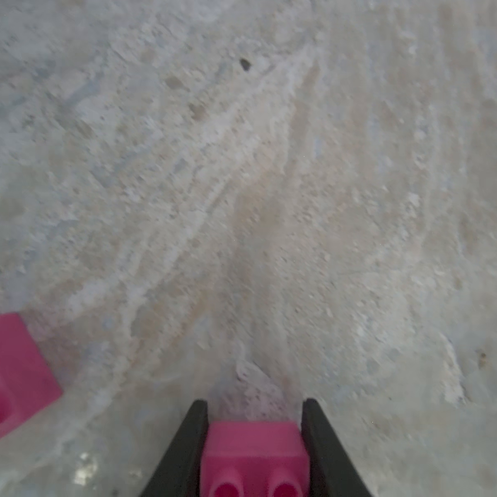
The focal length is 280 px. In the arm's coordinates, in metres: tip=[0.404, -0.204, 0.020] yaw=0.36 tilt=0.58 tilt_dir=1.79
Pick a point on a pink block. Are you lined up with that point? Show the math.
Pink block: at (234, 463)
Going straight down, the gripper lands at: (255, 410)
Offset right in the image ~ -0.008 m
Offset up in the image ~ -0.002 m
Image right, in the arm's axes = (cos(yaw), sin(yaw)) = (cos(0.36), sin(0.36)) = (0.936, 0.352)
Image up, in the arm's axes = (-sin(yaw), cos(yaw)) = (-0.352, 0.936)
Move = offset right * image right + offset up * image up = -0.008 * (0.936, 0.352) + (-0.002) * (-0.352, 0.936) = (-0.007, -0.005) m
Target = tip + move = (0.404, -0.204) + (-0.007, -0.005) = (0.397, -0.209) m
Distance to move = sqrt((-0.007)**2 + (-0.005)**2) = 0.009 m
Lined up (within 0.02 m)? 0.009 < 0.02, so yes
